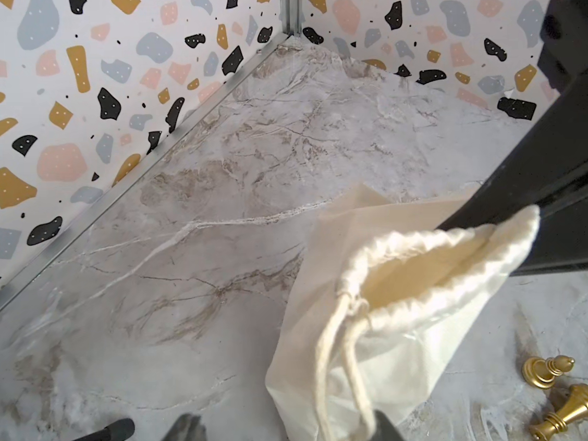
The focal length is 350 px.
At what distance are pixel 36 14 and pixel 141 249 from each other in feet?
0.822

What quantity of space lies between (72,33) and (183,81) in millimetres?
176

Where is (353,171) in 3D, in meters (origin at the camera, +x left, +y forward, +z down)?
(-0.082, 0.500, -0.064)

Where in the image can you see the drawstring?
(337, 365)

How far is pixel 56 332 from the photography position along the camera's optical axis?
37.7 centimetres

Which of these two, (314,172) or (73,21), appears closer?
(73,21)

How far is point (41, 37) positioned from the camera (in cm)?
35.6

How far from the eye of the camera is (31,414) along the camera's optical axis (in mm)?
334

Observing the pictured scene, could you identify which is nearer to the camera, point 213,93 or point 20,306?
point 20,306

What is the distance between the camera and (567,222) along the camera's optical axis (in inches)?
3.76

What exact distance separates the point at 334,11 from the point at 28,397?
70.5 cm

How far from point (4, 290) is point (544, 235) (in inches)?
20.75

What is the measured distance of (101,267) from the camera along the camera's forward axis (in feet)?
1.372

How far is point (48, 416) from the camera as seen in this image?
333 mm

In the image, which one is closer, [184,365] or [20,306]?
[184,365]

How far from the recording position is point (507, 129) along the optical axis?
544 mm

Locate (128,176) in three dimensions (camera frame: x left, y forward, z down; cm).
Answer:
(24.1, 50.2, -5.9)

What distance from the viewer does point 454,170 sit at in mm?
501
